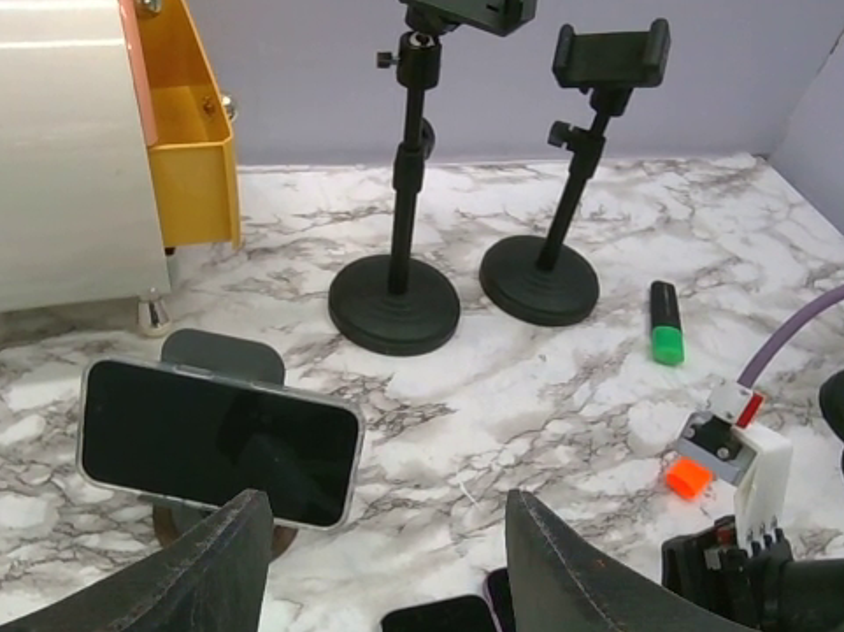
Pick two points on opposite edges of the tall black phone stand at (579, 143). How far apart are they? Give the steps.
Real size ≈ 23.0 cm
Edge pixels: (527, 322), (612, 34)
Size in pixels = √((612 - 527)² + (322 - 34)²) = 300 px
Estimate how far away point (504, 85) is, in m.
0.717
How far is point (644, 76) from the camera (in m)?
0.452
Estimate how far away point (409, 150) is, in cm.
47.4
